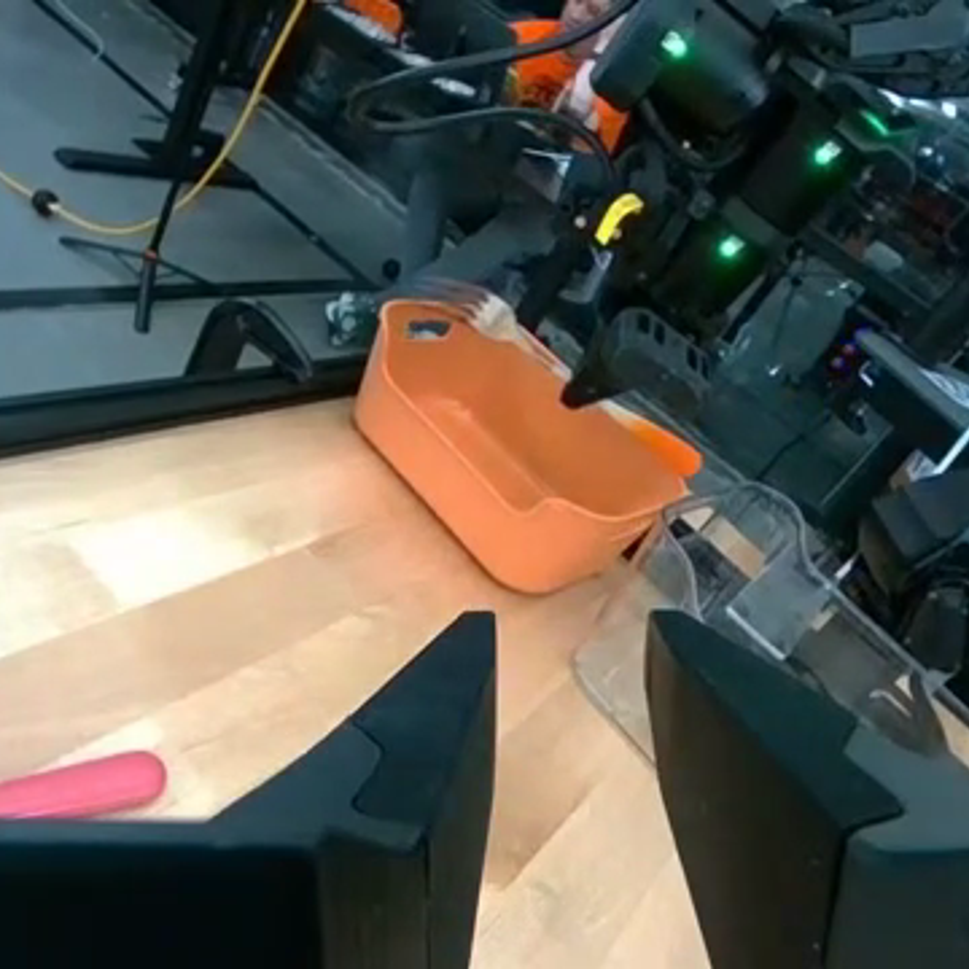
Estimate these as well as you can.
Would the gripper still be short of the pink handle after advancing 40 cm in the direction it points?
No
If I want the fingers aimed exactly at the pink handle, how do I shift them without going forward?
Adjust 14.2 cm left and 14.1 cm down.
